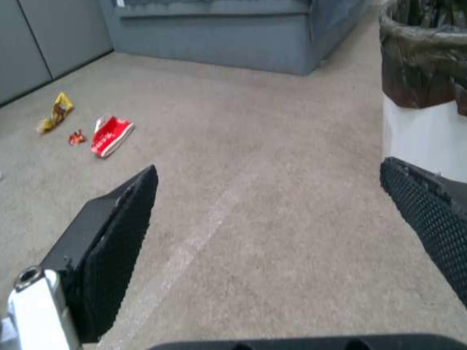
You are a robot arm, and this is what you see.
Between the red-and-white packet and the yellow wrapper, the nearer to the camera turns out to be the red-and-white packet.
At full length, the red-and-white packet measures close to 147 mm.
